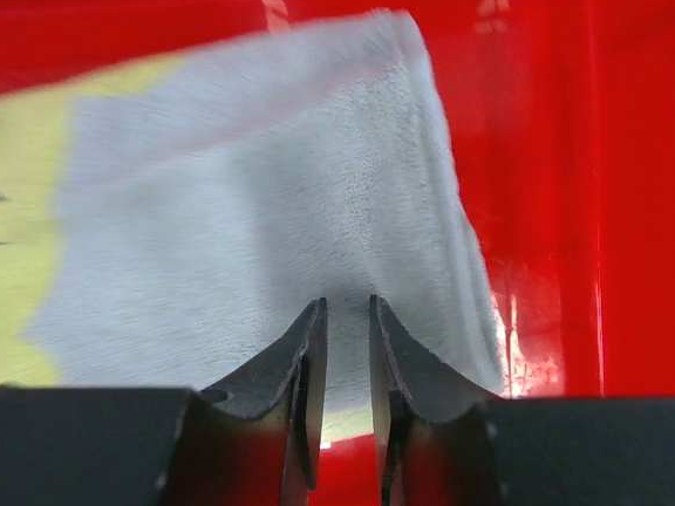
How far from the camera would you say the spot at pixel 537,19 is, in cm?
19.9
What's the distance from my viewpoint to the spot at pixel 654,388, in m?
0.187
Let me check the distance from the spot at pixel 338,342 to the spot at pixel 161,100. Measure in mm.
115
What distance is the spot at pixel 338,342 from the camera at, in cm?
16.5
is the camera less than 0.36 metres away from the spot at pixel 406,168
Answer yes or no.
yes
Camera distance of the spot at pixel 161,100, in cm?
17.8
